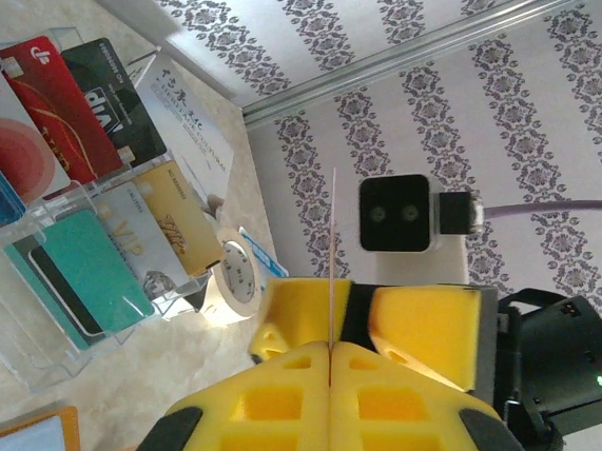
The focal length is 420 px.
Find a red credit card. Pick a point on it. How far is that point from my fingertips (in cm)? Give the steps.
Where the fingertips would meet: at (329, 364), depth ≈ 9.4 cm
Red credit card: at (39, 77), depth ≈ 25.0 cm
Forward = object depth - fingertip depth = 25.0 - 9.4 = 15.6 cm
Right of the fingertips ≈ -17.6 cm
Down from the fingertips ≈ -11.7 cm
Total distance = sqrt(forward^2 + right^2 + down^2) = sqrt(15.6^2 + (-17.6)^2 + (-11.7)^2) = 26.3 cm
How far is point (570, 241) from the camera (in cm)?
67.7
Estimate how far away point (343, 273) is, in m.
0.779
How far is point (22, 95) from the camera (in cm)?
24.8
